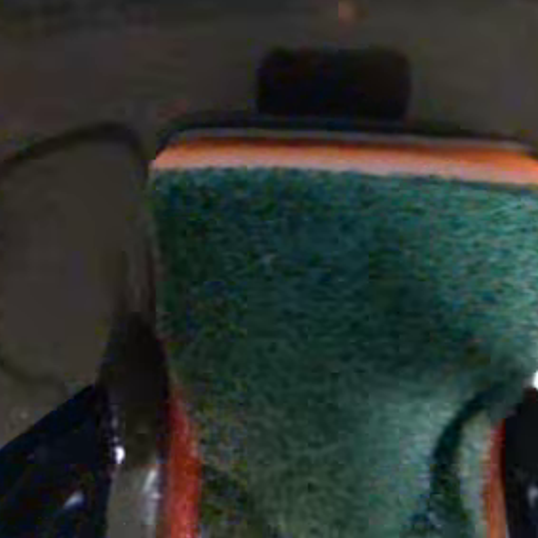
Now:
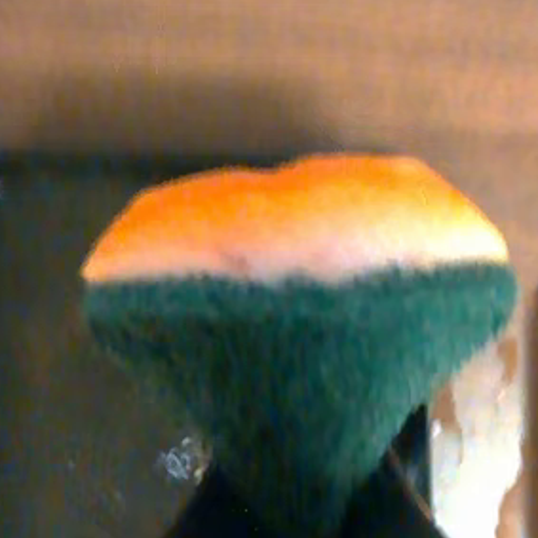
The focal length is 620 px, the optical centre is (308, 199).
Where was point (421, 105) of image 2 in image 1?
out of view
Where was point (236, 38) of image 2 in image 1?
out of view
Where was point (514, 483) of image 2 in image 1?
out of view
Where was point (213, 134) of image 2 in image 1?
out of view
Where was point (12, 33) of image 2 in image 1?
out of view
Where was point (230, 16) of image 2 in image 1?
out of view
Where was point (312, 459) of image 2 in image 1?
on the gripper
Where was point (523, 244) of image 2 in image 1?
out of view
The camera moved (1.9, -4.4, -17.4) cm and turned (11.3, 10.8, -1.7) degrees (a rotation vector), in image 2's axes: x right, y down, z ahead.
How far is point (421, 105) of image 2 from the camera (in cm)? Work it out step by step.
In image 1: out of view, so can't triangulate
Depth ≈ 30.7 cm
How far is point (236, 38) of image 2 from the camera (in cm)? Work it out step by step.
In image 1: out of view, so can't triangulate
Depth ≈ 29.1 cm
